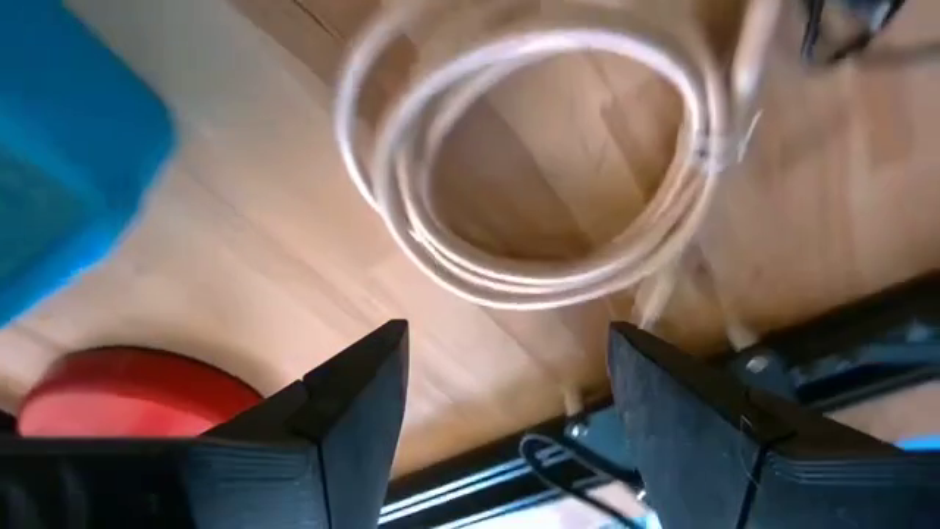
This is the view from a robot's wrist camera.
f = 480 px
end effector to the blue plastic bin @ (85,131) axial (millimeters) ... 52
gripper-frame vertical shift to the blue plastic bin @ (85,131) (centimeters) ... 4.6 up
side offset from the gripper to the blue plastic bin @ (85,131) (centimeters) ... 12.9 to the left
